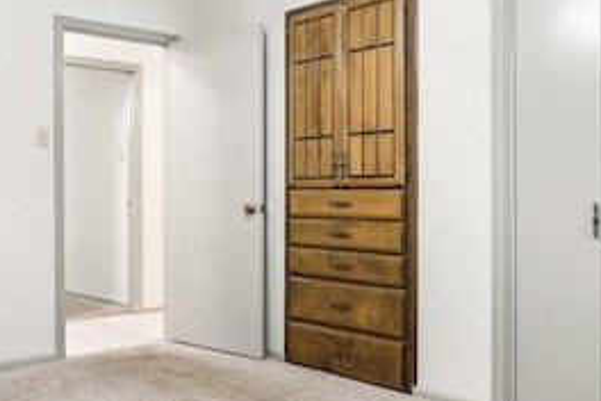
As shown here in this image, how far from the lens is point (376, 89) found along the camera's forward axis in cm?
393

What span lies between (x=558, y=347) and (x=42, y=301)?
2.81 metres

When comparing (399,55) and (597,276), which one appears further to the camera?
(399,55)

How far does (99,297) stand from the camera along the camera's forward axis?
6.59 metres

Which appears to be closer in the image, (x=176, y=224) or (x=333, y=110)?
(x=333, y=110)

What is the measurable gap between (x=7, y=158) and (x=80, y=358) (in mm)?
1316

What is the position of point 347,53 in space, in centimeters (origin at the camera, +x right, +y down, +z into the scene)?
(24, -82, 406)

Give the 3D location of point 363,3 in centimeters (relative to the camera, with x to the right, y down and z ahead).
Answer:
(32, -107, 399)

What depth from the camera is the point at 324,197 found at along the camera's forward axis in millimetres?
4187

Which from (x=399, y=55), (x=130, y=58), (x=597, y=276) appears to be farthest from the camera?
(x=130, y=58)

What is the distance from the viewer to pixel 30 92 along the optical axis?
413 centimetres

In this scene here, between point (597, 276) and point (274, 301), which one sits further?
point (274, 301)

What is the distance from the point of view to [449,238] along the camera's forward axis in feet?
12.1

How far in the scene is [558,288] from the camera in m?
3.34

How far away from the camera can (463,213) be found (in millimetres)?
3629

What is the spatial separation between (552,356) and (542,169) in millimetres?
822

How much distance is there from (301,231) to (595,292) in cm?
165

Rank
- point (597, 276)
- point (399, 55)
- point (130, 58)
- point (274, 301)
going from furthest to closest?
1. point (130, 58)
2. point (274, 301)
3. point (399, 55)
4. point (597, 276)

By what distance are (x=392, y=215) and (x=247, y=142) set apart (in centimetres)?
115

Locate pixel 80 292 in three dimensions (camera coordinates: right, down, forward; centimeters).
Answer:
(-216, 90, 679)

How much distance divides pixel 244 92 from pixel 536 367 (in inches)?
90.2

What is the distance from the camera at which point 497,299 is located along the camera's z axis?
11.5 feet

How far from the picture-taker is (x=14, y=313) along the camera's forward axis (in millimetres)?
4056
